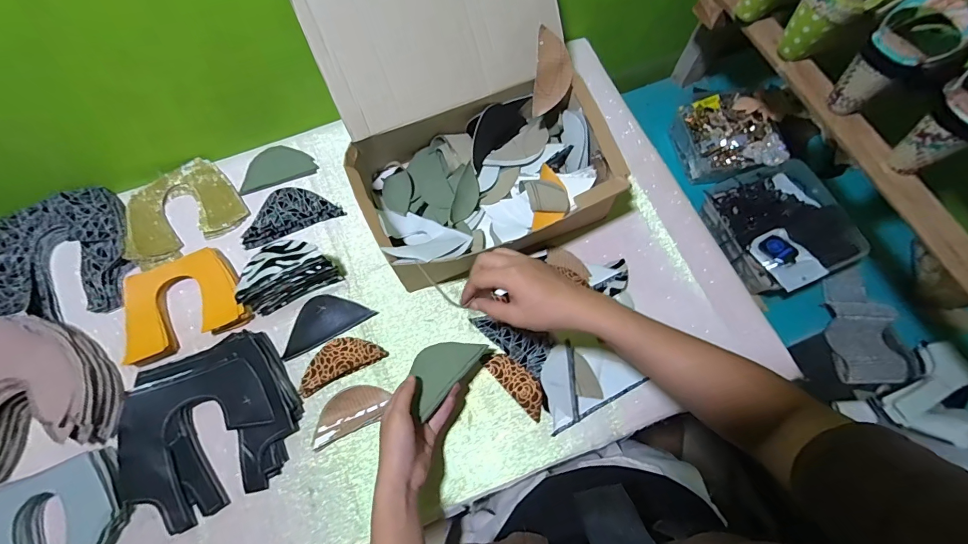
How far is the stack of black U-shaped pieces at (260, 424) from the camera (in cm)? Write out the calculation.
Opposite edges: (119, 484), (299, 394)
Real size ≈ 25.1 cm
Size in the image = √((299 - 119)² + (484 - 394)²) = 201 px
Focal length ≈ 410 px
Depth = focal length × real size / size in the image = 410 × 25.1 / 201 = 51.2 cm
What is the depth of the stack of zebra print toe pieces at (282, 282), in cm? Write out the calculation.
Opposite edges: (237, 301), (331, 258)
Real size ≈ 13.9 cm
Size in the image = √((331 - 237)² + (301 - 258)²) = 103 px
Depth = focal length × real size / size in the image = 410 × 13.9 / 103 = 55.3 cm
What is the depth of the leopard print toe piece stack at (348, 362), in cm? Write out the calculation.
Opposite edges: (298, 389), (382, 347)
Real size ≈ 12.5 cm
Size in the image = √((382 - 298)² + (389 - 347)²) = 94 px
Depth = focal length × real size / size in the image = 410 × 12.5 / 94 = 54.5 cm
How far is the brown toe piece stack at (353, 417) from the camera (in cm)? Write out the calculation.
Opposite edges: (313, 434), (391, 394)
Real size ≈ 11.3 cm
Size in the image = √((391 - 313)² + (434 - 394)²) = 88 px
Depth = focal length × real size / size in the image = 410 × 11.3 / 88 = 52.6 cm
